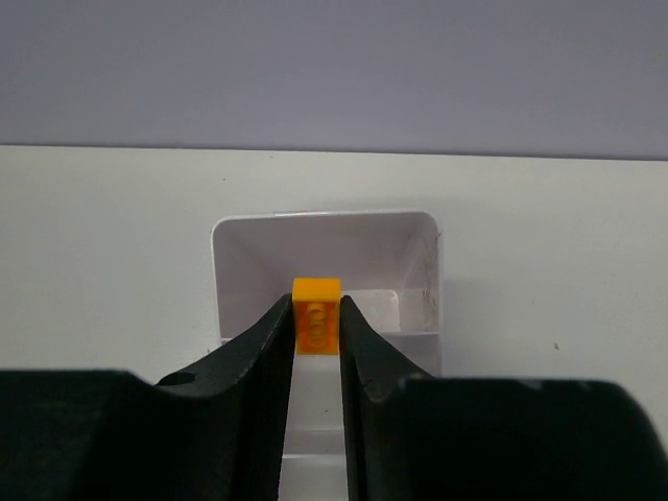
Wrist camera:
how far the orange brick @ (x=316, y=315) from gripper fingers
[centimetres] Approximately 2.9 centimeters.
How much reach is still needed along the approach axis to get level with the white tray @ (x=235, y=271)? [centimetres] Approximately 3.3 centimeters.
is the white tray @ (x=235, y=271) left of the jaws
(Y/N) Y.
